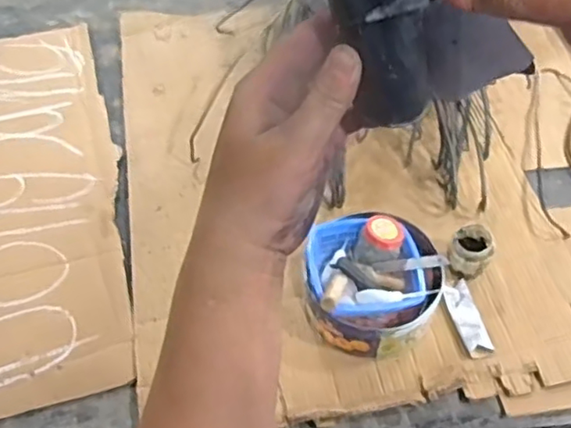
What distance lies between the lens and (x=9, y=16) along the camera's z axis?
4.178 ft

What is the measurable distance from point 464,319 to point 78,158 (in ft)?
2.218

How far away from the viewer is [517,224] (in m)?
0.939

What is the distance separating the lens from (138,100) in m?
1.118

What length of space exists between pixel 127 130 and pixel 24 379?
0.456 m

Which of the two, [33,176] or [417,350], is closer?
[417,350]

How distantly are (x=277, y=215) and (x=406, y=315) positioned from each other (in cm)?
59.3

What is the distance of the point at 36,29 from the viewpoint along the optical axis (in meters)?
1.233

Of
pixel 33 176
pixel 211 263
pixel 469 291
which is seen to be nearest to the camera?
pixel 211 263

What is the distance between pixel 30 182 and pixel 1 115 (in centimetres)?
17.6

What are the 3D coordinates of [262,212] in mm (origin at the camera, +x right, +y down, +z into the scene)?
(-11, -1, 285)

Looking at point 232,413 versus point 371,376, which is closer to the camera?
point 232,413

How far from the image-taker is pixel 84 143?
3.458ft

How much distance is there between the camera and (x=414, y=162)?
1033 mm

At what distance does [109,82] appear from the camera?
114.5 cm

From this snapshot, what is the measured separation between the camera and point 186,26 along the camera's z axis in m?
1.250

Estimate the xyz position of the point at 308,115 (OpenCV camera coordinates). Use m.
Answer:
(0.011, -0.045, 0.280)

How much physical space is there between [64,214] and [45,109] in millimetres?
247

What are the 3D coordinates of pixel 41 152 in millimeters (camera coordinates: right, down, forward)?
(-416, -104, 1034)

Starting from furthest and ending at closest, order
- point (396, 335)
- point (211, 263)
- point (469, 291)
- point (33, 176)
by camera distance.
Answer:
point (33, 176) > point (469, 291) > point (396, 335) > point (211, 263)

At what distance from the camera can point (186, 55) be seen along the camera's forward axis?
1.195 metres

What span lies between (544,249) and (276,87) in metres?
0.738
